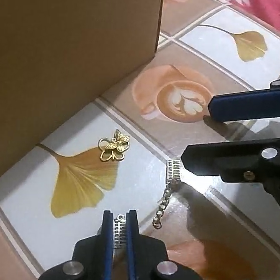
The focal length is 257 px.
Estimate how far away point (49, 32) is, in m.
0.105
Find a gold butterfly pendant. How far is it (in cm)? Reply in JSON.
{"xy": [115, 149], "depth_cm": 15.1}
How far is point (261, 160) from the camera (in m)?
0.090
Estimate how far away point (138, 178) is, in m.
0.141
